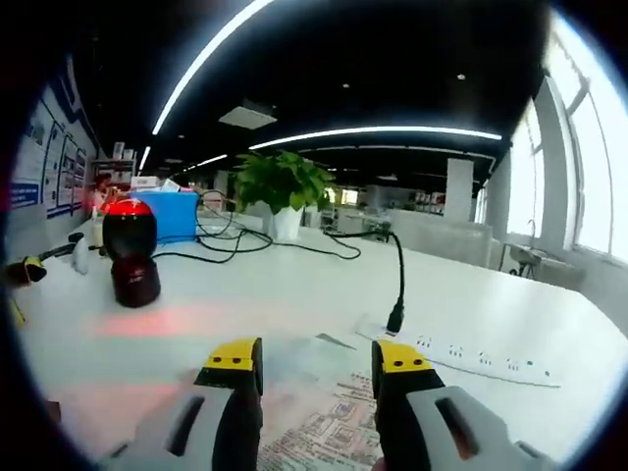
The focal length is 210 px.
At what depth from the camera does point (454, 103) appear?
2.103 metres

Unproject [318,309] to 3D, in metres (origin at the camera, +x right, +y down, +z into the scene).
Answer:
(-0.011, 0.091, 0.273)

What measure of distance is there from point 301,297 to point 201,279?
0.179 meters

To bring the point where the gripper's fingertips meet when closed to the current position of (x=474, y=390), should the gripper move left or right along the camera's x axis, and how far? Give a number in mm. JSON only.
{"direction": "right", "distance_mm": 127}

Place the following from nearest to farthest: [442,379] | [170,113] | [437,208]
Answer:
[442,379], [170,113], [437,208]

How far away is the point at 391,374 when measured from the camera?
7.1 centimetres

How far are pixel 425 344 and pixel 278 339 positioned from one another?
0.166 metres

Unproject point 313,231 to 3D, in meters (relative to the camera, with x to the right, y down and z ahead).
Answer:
(-0.058, -0.050, 0.933)

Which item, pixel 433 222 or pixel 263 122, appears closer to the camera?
pixel 433 222

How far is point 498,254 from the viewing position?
176.3cm

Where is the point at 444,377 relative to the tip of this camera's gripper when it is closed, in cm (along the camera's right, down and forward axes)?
(10.3, 7.5, 1.8)

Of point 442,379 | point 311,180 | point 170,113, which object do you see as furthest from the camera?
point 170,113

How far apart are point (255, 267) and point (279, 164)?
1.109 feet

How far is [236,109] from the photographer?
2.959 meters

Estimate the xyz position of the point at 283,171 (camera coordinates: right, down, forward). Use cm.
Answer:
(-13.2, -21.6, 59.9)

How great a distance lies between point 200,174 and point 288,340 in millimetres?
6798

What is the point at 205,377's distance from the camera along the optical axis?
0.196 ft

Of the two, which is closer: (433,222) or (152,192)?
(152,192)

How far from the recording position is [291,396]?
0.386 feet

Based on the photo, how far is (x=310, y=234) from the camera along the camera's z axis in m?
0.860

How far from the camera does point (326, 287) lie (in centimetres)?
34.7

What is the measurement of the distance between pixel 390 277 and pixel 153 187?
637mm

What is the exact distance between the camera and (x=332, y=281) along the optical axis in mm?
380

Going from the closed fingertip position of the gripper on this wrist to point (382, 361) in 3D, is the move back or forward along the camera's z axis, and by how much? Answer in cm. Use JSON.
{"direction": "back", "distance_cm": 4.4}

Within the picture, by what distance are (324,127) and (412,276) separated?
4.283m

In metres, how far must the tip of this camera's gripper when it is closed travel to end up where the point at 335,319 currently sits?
0.131
